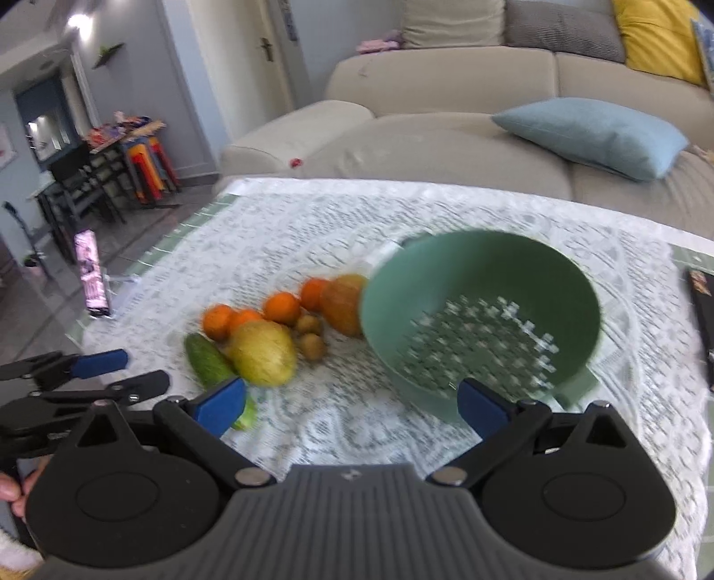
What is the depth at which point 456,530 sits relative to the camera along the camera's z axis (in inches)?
1.48

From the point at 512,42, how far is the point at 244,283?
128.5 centimetres

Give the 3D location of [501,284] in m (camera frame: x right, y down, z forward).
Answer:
(0.154, -0.016, 0.320)

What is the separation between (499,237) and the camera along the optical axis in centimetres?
30.1

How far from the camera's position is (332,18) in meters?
1.20

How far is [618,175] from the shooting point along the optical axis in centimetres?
50.5

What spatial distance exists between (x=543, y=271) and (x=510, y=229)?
0.19m

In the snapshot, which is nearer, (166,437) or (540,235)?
(166,437)

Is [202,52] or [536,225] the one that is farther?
[202,52]

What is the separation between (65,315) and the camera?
158.3 cm

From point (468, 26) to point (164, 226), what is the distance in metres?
2.17

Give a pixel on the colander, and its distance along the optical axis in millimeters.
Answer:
(481, 320), 331 millimeters

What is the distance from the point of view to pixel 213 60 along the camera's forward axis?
1.95 meters

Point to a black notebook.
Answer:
(701,320)

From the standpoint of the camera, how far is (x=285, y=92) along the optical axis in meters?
2.66

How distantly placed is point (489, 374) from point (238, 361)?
234 millimetres

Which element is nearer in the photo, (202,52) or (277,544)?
(277,544)

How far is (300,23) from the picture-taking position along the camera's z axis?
1.28 metres

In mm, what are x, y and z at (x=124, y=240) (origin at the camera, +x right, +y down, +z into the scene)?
(-1757, -468, 2123)
